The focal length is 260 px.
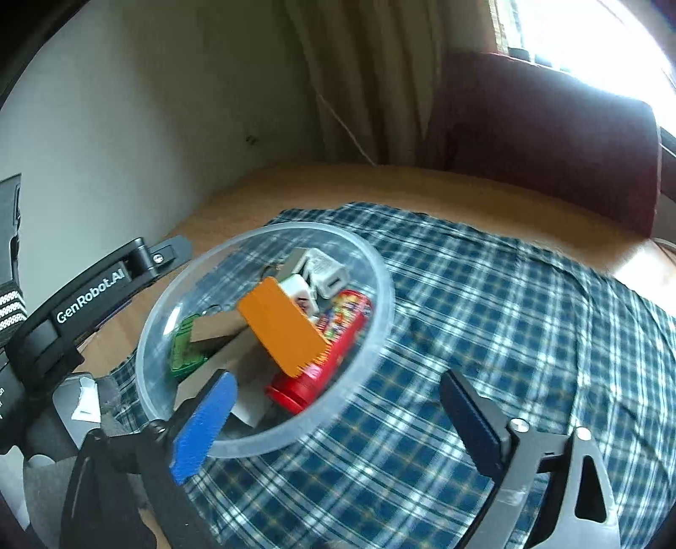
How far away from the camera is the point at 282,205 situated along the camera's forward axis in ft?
1.26

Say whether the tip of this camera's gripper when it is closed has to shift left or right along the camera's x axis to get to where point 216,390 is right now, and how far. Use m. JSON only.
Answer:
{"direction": "left", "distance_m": 0.052}

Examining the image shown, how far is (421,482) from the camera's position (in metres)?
0.11

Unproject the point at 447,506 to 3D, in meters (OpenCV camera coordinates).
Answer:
(0.058, 0.114, 0.097)

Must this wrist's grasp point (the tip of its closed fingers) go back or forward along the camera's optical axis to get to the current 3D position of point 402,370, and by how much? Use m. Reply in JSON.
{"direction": "forward", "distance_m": 0.035}

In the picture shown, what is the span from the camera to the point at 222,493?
4.70 inches

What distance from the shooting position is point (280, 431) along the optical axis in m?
0.12

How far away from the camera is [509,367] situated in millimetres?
144

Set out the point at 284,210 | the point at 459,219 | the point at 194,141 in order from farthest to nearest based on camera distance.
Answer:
the point at 194,141
the point at 284,210
the point at 459,219

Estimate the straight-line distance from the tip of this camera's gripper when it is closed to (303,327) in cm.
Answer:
3.5

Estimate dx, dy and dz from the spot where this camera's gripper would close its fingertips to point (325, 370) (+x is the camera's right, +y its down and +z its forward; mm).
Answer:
(-10, 7, 18)

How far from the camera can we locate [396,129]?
0.53 metres

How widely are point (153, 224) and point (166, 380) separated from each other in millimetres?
414

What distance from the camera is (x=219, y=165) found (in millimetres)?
507

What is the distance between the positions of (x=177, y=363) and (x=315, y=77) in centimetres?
70.3

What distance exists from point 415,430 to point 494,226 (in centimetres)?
23.6

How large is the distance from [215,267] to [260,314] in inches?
6.51

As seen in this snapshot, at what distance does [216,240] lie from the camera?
0.36 metres

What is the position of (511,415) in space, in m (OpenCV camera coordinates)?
(0.106, 0.074, 0.122)

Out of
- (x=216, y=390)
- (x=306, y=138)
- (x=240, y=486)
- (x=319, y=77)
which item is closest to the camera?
(x=216, y=390)

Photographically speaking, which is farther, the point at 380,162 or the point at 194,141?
the point at 380,162

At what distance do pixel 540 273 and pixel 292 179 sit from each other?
0.45m

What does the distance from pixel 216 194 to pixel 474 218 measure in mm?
534

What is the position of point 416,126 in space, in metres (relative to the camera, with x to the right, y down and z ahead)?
(0.175, -0.388, 0.484)

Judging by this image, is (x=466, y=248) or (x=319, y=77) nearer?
(x=466, y=248)

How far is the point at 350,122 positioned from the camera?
0.57 m
